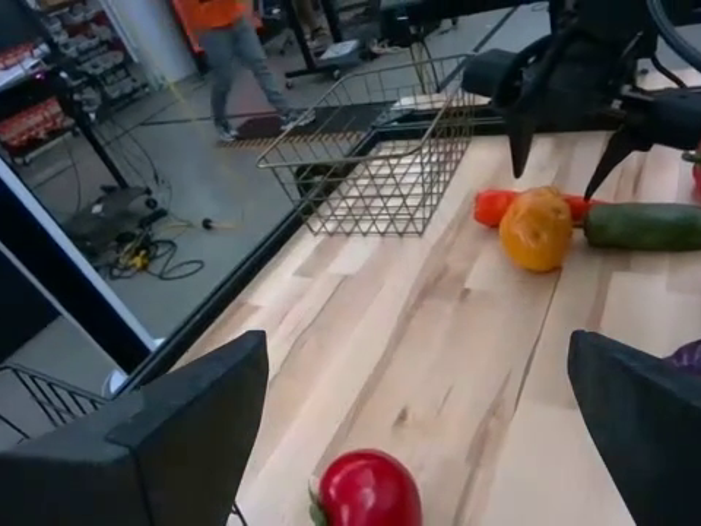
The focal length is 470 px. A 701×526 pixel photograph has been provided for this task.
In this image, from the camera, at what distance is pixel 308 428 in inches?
15.74

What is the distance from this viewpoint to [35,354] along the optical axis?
2299 mm

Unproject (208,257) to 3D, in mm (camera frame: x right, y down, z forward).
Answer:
(-732, -26, 2491)

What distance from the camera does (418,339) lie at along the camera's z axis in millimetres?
437

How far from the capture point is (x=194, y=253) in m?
2.58

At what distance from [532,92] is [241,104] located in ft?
14.41

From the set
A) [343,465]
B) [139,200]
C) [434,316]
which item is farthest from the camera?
[139,200]

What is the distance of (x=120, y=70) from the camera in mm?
5233

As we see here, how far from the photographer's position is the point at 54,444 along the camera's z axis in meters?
0.06

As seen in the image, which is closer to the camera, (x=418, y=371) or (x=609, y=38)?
(x=609, y=38)

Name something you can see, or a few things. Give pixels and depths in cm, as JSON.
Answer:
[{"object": "green cucumber", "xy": [660, 227], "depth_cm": 41.1}]

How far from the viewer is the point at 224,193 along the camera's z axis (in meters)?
3.08

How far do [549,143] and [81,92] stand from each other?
330.0 cm

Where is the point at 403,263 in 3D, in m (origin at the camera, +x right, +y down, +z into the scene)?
(0.061, 0.001, 0.532)

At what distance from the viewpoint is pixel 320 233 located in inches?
25.25

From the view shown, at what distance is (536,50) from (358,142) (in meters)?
0.46

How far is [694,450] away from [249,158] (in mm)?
3531

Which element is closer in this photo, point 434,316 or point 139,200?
point 434,316
